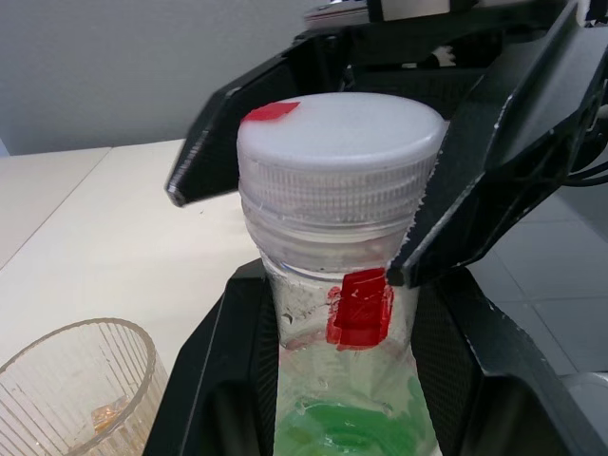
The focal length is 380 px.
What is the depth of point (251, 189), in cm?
6.5
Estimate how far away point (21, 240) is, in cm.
40.9
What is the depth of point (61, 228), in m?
0.425
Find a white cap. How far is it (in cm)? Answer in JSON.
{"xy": [336, 165], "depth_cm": 5.5}
